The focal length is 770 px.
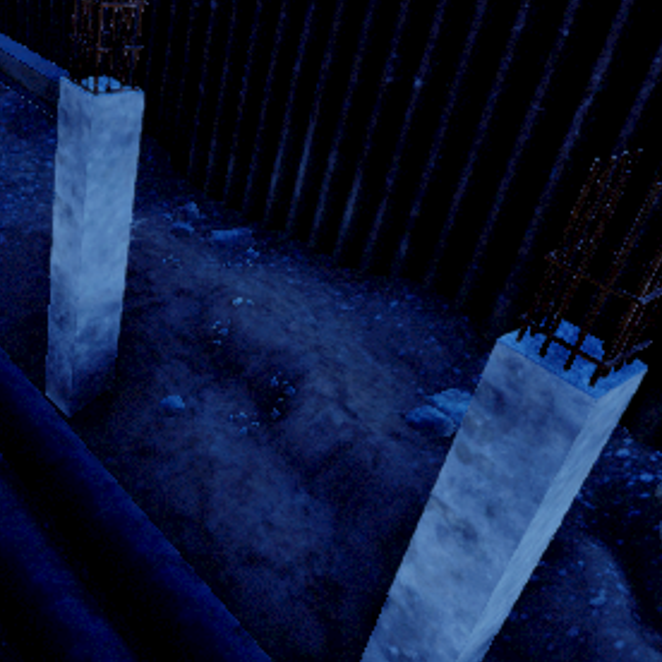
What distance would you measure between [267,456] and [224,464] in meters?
0.47

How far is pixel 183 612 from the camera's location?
5.86m

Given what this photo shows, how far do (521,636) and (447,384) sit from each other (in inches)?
120

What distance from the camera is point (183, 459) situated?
8400 mm

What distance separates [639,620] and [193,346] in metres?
5.45

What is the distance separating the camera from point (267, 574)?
748 centimetres

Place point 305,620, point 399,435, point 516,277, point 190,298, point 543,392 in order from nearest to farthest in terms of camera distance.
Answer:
point 543,392 < point 305,620 < point 399,435 < point 516,277 < point 190,298

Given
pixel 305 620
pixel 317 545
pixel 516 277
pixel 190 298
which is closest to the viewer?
pixel 305 620

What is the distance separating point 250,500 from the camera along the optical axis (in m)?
8.00

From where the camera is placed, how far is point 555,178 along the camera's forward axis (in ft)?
29.7

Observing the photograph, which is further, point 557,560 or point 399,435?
point 399,435

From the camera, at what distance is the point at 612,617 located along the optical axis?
23.1 feet

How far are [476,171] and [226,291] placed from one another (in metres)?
3.44

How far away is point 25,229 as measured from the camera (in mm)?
11436

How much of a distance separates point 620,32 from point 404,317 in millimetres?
3840

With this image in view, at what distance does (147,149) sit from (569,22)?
7.55 metres

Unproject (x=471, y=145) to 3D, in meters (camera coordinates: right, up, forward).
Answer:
(1.55, 2.21, 9.58)

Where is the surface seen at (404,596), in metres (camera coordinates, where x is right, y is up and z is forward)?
(0.46, -1.89, 5.80)

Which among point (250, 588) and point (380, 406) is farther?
point (380, 406)

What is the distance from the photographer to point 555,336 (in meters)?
4.53

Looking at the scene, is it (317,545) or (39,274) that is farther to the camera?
(39,274)

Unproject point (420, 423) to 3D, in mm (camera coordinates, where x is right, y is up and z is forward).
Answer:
(867, -980, 8653)

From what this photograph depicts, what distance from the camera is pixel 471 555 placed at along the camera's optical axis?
5280mm
